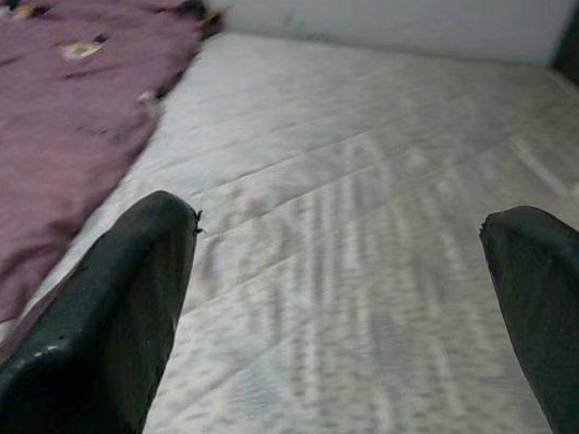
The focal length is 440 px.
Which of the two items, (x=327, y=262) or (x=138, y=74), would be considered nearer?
(x=327, y=262)

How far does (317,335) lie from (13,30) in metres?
1.11

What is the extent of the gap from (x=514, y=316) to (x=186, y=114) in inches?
34.97

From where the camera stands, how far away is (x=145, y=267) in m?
0.07

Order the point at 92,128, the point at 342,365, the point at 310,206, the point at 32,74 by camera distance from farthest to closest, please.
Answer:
the point at 32,74 > the point at 92,128 > the point at 310,206 > the point at 342,365

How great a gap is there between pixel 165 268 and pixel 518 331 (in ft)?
0.24

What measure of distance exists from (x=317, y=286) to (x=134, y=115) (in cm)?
50.8

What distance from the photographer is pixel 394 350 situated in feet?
1.67

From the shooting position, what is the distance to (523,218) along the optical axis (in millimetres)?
87

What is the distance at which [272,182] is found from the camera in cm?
74.4

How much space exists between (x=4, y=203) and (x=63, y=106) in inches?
11.78

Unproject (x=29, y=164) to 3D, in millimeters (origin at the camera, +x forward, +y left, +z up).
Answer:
(688, 406, 83)

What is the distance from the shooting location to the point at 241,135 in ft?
2.82

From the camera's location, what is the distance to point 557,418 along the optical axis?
76mm

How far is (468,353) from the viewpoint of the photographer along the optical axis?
514mm

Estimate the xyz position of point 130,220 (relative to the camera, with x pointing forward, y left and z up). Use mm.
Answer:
(82, 30, -1)

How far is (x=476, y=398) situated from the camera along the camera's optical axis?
0.47 metres

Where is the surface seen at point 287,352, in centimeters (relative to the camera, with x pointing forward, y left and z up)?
(49.7, 0.1, -15.3)

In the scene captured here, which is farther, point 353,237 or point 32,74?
point 32,74

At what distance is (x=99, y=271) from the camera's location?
6.7 centimetres

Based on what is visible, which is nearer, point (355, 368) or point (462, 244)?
point (355, 368)

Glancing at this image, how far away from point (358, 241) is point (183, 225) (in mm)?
571

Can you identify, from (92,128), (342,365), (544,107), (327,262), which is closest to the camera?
(342,365)
